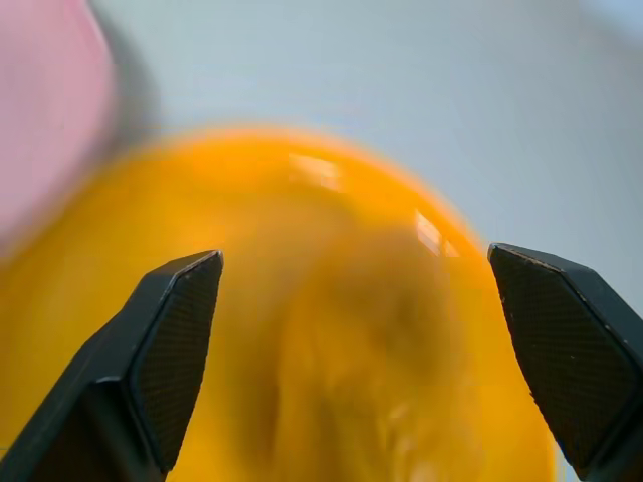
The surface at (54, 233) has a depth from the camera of 121 millimetres.
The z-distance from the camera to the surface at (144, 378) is 61 millimetres.
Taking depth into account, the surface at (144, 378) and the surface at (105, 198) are 91 millimetres apart.
